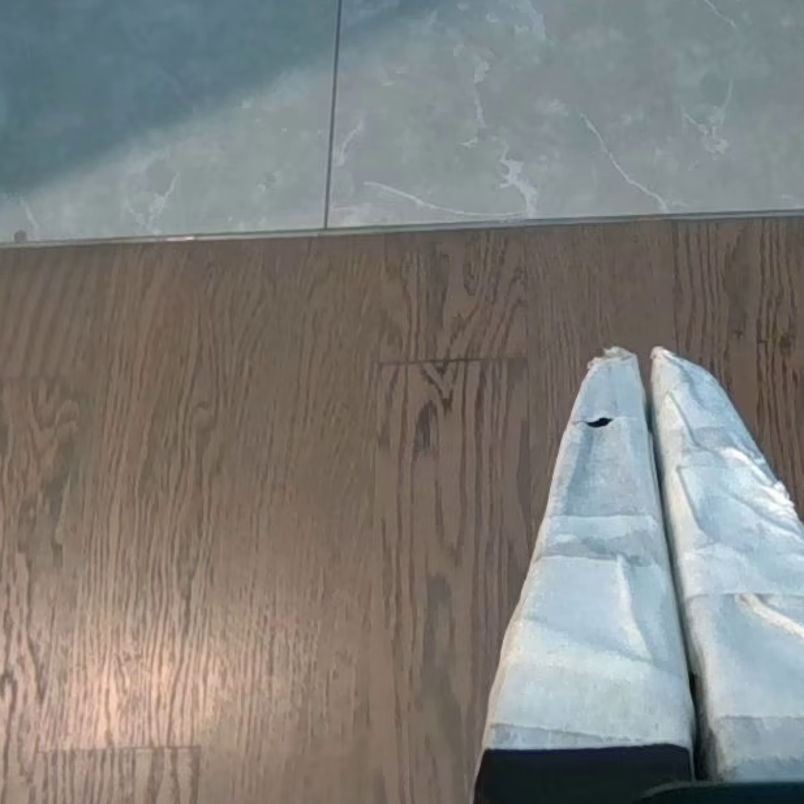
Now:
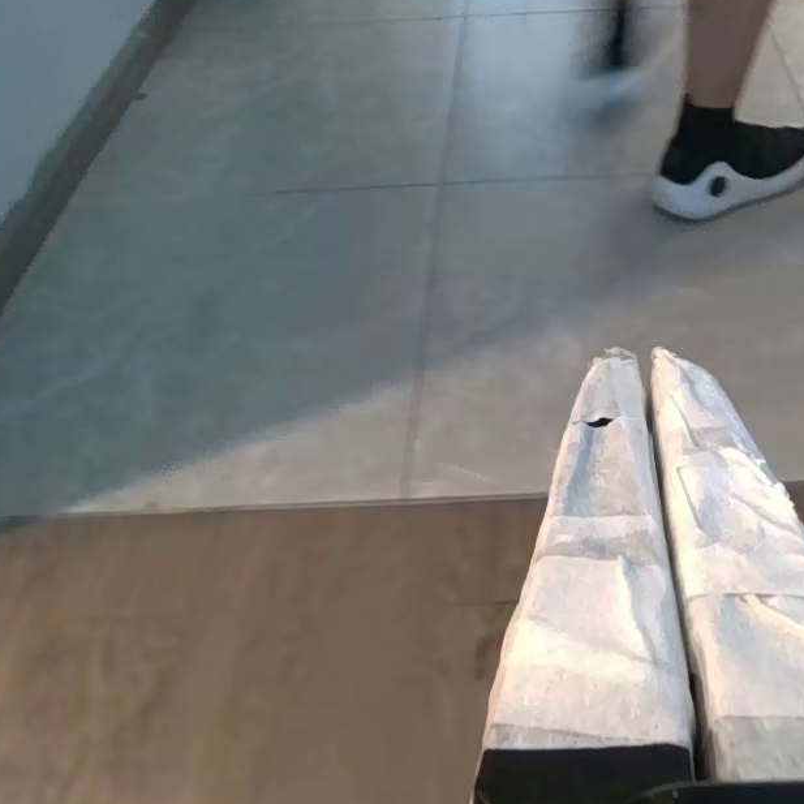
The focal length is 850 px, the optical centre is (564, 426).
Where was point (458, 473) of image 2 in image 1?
[390, 194]
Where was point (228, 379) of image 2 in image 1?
[93, 61]
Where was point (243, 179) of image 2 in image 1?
out of view
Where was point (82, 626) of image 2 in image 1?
out of view
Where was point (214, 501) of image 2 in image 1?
[96, 230]
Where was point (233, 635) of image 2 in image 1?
[139, 398]
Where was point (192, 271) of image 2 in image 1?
out of view
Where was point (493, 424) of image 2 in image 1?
[432, 126]
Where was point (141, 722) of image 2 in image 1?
[48, 498]
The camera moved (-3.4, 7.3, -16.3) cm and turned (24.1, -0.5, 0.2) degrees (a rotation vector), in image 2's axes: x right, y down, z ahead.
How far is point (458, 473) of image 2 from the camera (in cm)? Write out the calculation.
Same point in image 1: (390, 194)
Lens distortion: small
Without the rotation = (390, 194) rotated by (-24.1, 0.5, -0.2) degrees = (402, 559)
Shift in y = 559 - 473 = 86 px
Pixels from centre = 559 - 426 = 133 px
Depth = (focal length × move down - pixels from centre × move ahead) / shift = (850 × 7.3 - 133 × (-16.3)) / 86 = (6205 - (-2167.9)) / 86 = 8372.9 / 86 = 97.4 cm
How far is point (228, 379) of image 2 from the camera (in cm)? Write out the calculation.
Same point in image 1: (93, 61)
Lens distortion: small
Without the rotation = (93, 61) rotated by (-24.1, 0.5, -0.2) degrees = (139, 441)
Shift in x = 139 - 228 = -89 px
Pixels from centre = 139 - 564 = -425 px
Depth = (focal length × move right - pixels from centre × move ahead) / shift = (850 × (-3.4) - (-425) × (-16.3)) / (-89) = (-2890 - 6927.5) / (-89) = -9817.5 / (-89) = 110.3 cm
